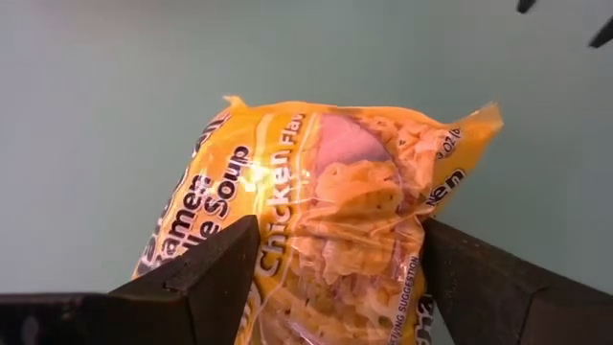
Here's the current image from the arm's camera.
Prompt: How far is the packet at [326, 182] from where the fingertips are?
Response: 1 in

